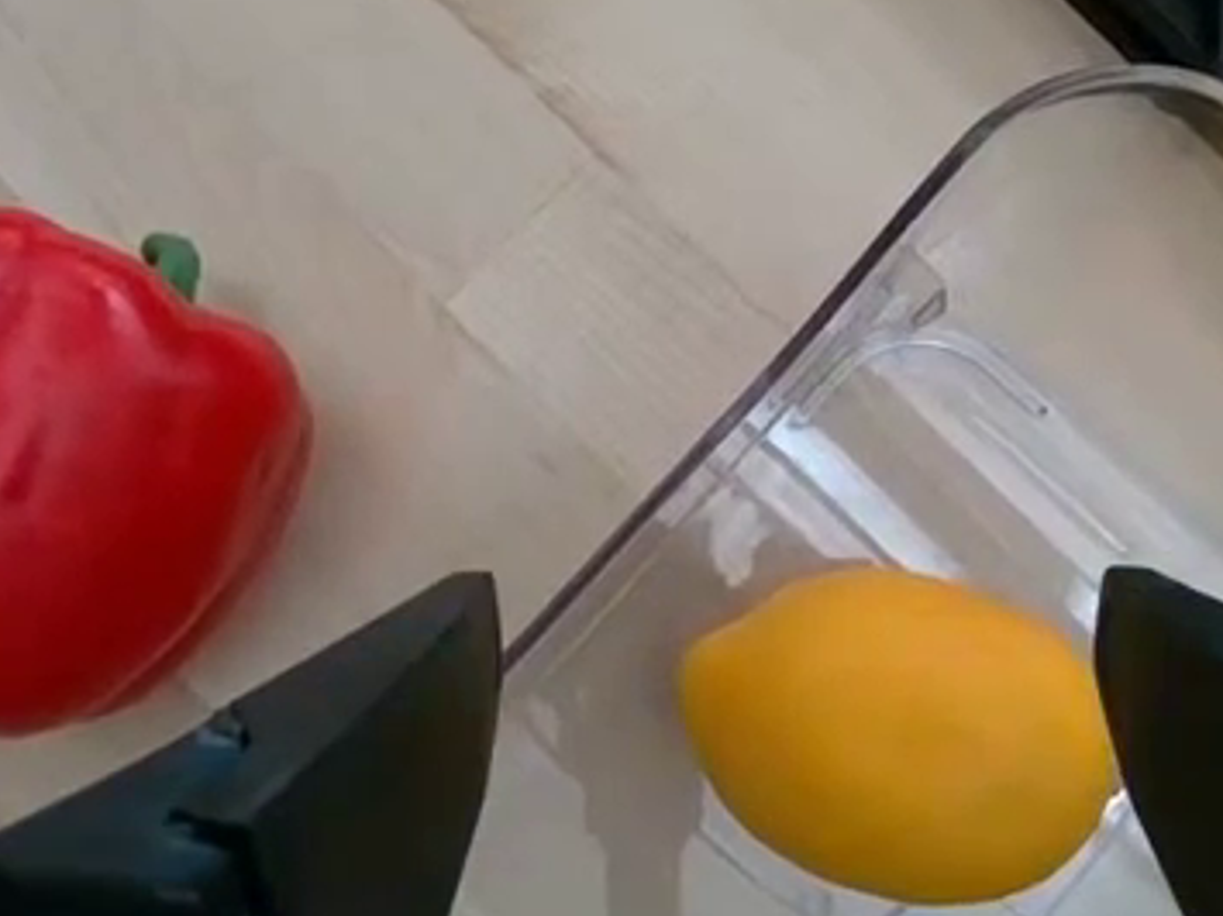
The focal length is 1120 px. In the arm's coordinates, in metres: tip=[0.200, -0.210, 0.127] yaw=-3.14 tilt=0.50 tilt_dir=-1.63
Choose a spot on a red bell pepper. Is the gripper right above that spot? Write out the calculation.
Red bell pepper: at (22, 473)
Going straight down, the gripper lands at: (724, 628)
Gap right in the picture ≈ -0.107 m
Gap up in the picture ≈ 0.023 m
Picture right, in the arm's axes = (cos(yaw), sin(yaw)) = (cos(-3.14), sin(-3.14)) = (-1.000, -0.002)
Picture up, in the arm's axes = (-sin(yaw), cos(yaw)) = (0.002, -1.000)
Move = gap right · picture right + gap up · picture up = -0.107 · (-1.000, -0.002) + 0.023 · (0.002, -1.000) = (0.107, -0.023) m
New position = tip + move = (0.200, -0.210) + (0.107, -0.023) = (0.307, -0.233) m
Length of the move = √(0.107² + (-0.023)²) = 0.109 m
Lined up (within 0.02 m)? 0.109 ≥ 0.02, so no
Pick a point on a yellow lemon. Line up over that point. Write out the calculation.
Yellow lemon: at (897, 735)
Going straight down, the gripper lands at: (724, 628)
Gap right in the picture ≈ 0.027 m
Gap up in the picture ≈ -0.017 m
Picture right, in the arm's axes = (cos(yaw), sin(yaw)) = (cos(-3.14), sin(-3.14)) = (-1.000, -0.002)
Picture up, in the arm's axes = (-sin(yaw), cos(yaw)) = (0.002, -1.000)
Move = gap right · picture right + gap up · picture up = 0.027 · (-1.000, -0.002) + (-0.017) · (0.002, -1.000) = (-0.027, 0.017) m
New position = tip + move = (0.200, -0.210) + (-0.027, 0.017) = (0.173, -0.193) m
Length of the move = √((-0.027)² + 0.017²) = 0.032 m
Lined up before the move (within 0.02 m)? 0.032 ≥ 0.02, so no
